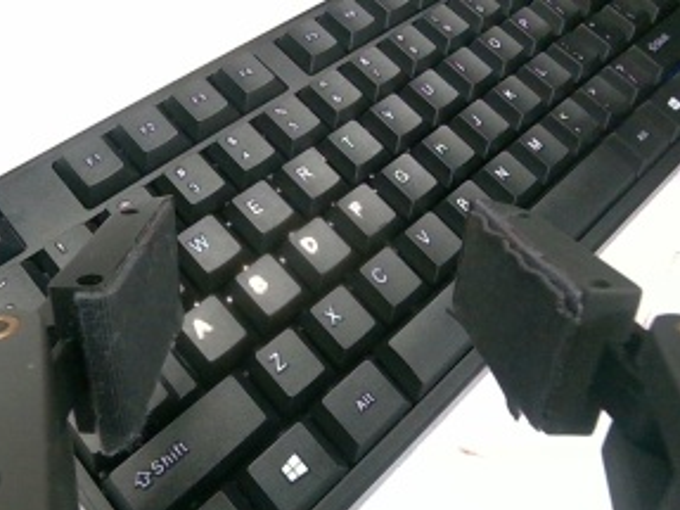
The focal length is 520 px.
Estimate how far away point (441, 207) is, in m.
0.154
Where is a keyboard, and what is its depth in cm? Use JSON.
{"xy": [396, 107], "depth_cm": 16.6}
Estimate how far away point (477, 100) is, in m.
0.172
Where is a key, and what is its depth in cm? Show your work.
Position in the image: (190, 451)
Edge pixels: (163, 430), (209, 485)
Apparent size = sqrt((209 - 163)^2 + (485 - 430)^2) = 72 px
True size: about 1.6 cm
Distance from the camera = focal length * true size / apparent size = 520 * 1.6 / 72 = 11.6 cm
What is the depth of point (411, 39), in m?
0.178
